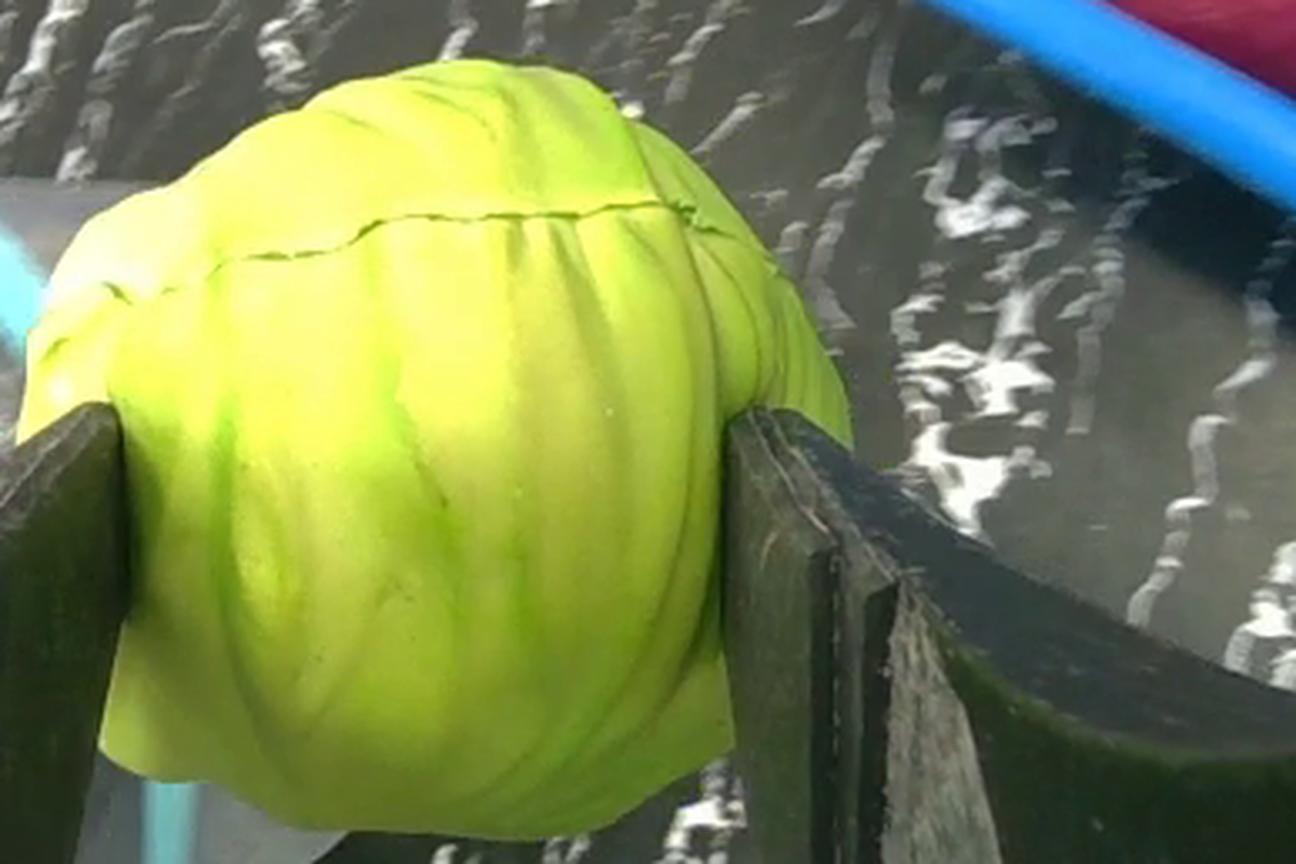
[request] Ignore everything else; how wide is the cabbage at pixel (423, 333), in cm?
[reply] The cabbage at pixel (423, 333) is approximately 7.2 cm in width.
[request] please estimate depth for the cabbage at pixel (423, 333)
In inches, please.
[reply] The depth of the cabbage at pixel (423, 333) is 5.0 in.
